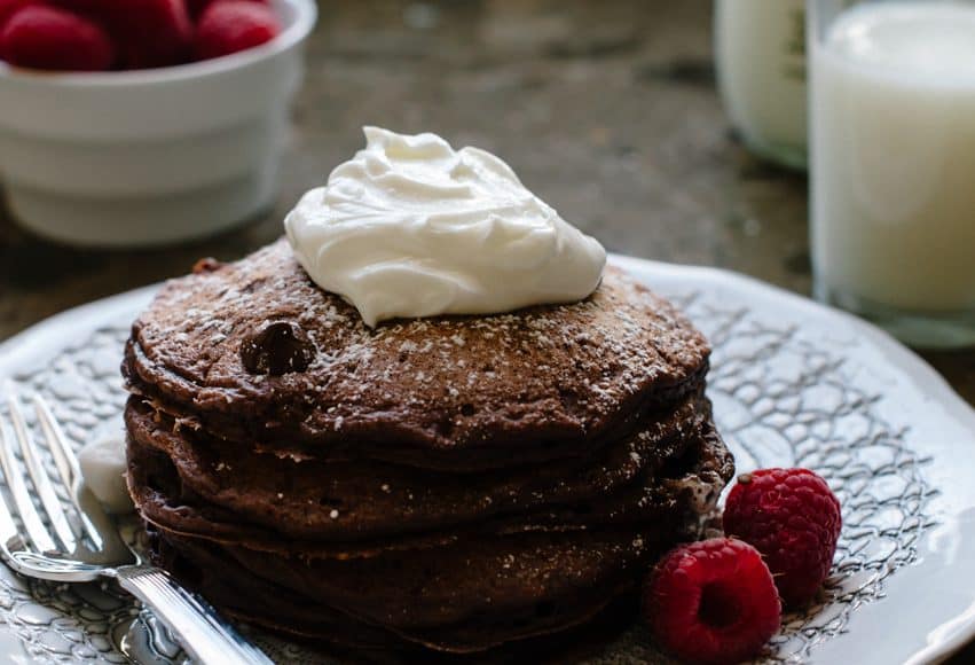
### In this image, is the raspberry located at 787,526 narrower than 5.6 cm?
Yes.

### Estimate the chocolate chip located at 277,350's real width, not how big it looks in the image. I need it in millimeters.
About 13 mm.

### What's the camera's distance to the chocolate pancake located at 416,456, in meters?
About 0.31 m.

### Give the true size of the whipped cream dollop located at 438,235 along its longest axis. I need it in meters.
About 0.06 m.

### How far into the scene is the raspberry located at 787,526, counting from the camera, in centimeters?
About 33 cm.

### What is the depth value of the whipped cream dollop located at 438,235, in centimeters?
About 33 cm.

